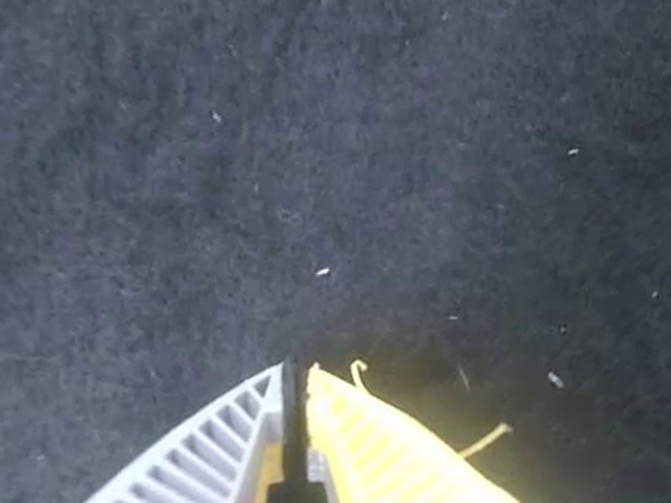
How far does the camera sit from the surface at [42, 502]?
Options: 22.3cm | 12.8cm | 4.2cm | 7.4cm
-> 12.8cm
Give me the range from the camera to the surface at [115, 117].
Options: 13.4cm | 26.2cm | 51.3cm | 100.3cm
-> 13.4cm
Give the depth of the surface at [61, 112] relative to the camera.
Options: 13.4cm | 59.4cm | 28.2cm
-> 13.4cm
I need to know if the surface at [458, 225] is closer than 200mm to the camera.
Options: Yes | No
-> Yes
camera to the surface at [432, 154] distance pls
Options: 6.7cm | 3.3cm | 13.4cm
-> 13.4cm
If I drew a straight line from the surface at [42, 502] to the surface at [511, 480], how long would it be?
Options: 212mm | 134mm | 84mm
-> 84mm
